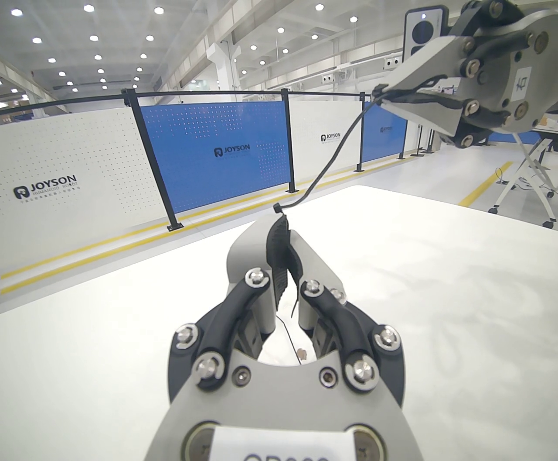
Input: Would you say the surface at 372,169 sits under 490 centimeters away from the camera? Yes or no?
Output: Yes
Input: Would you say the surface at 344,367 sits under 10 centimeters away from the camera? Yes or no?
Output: Yes
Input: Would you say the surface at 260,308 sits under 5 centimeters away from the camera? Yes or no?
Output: No
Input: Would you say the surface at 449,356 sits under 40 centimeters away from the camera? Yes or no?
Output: Yes
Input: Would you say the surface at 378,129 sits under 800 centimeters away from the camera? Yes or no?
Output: Yes
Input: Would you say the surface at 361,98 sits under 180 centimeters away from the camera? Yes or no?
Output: No
